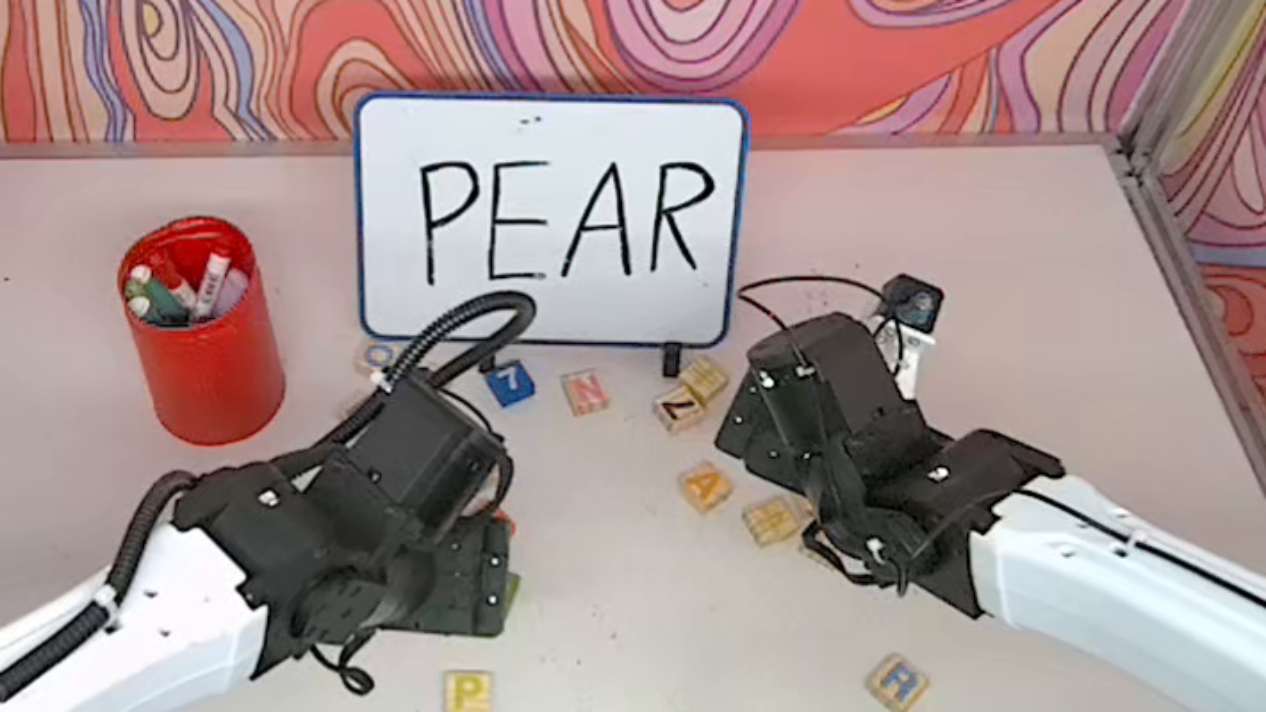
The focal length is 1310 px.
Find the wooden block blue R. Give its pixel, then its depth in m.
(897, 682), 0.894 m
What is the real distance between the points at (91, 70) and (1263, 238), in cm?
102.6
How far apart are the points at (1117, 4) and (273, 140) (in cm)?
77.9
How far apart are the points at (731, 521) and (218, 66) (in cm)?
60.5
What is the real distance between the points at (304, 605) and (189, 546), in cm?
5.5
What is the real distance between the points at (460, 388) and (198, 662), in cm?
24.5
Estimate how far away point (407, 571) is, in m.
0.662
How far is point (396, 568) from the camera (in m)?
0.650
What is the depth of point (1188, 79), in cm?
119.3
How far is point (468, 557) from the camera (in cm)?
72.6
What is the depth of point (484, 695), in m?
0.887
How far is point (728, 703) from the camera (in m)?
0.890
